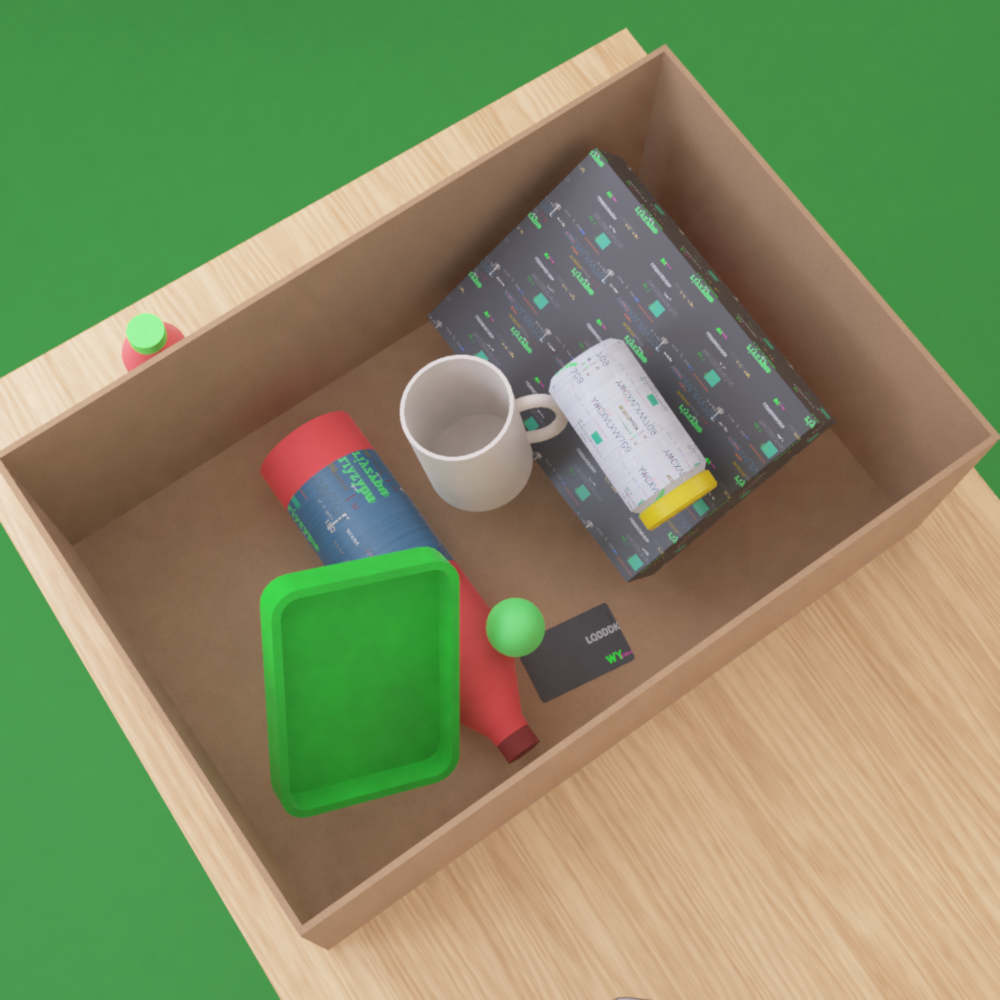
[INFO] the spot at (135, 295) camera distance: 7.9 feet
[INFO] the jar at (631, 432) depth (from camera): 3.7 feet
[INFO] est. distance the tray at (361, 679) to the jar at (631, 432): 0.9 feet
